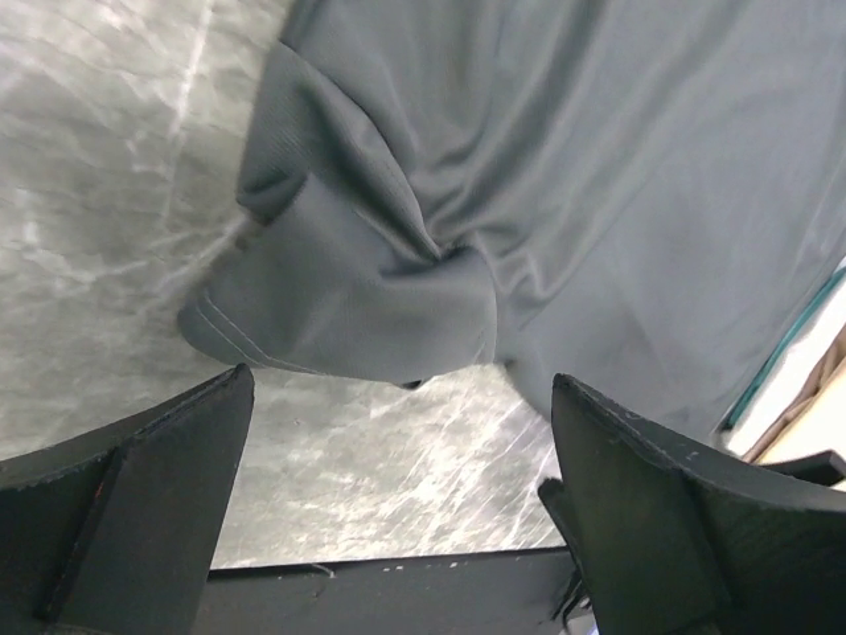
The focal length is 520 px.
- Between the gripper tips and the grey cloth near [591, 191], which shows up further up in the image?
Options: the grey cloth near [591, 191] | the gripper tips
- the grey cloth near [591, 191]
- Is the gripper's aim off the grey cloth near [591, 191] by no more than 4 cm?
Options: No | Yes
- No
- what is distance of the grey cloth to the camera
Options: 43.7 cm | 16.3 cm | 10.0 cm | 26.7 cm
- 26.7 cm
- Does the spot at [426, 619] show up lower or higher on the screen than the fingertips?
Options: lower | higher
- lower
